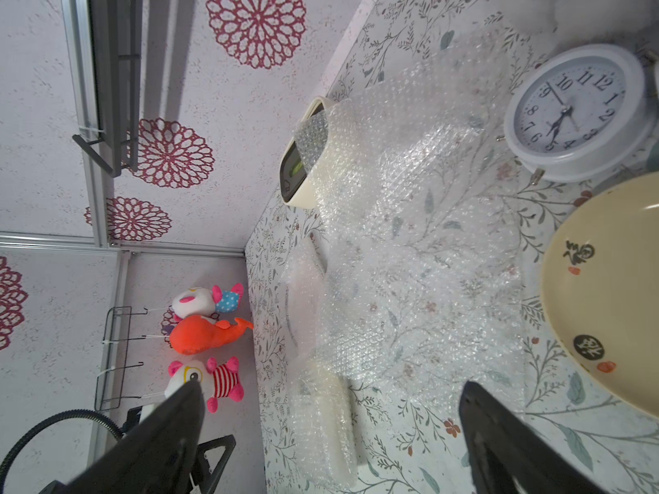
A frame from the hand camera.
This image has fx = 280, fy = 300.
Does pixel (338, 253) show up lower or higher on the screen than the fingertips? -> Pixel (338, 253) is higher in the 2D image.
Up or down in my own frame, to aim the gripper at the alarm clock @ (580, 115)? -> In gripper coordinates, the vertical direction toward the alarm clock @ (580, 115) is up.
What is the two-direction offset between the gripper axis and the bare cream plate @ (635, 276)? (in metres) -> In the gripper's own frame, pointing the fingers straight at the bare cream plate @ (635, 276) calls for a shift of 0.222 metres right and 0.024 metres down.
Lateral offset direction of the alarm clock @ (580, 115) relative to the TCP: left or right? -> It's right for the alarm clock @ (580, 115).
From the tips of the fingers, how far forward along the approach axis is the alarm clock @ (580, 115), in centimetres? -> Roughly 16.1 centimetres ahead of the tips.
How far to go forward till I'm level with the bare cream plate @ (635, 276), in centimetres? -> Something like 10.9 centimetres.
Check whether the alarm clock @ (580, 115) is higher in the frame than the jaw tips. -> Yes.
